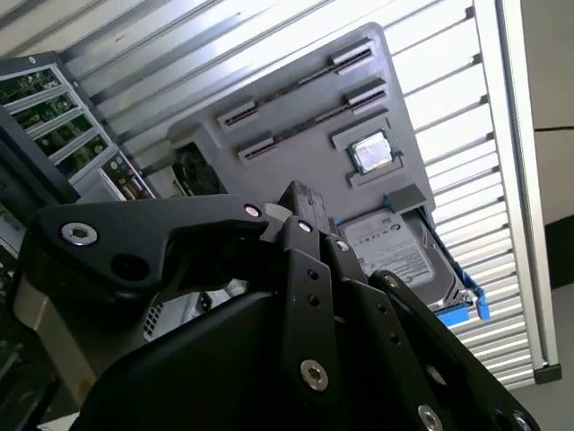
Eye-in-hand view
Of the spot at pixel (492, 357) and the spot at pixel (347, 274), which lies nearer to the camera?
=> spot at pixel (347, 274)
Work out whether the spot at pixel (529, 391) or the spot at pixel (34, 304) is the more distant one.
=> spot at pixel (529, 391)
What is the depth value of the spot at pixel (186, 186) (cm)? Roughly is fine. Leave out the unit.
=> 29
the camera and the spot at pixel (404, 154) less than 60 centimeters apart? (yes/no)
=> yes
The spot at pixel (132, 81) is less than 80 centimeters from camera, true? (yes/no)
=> yes
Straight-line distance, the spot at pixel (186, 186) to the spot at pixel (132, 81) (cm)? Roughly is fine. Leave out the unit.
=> 12
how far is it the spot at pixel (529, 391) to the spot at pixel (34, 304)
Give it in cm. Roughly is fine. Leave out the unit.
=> 71
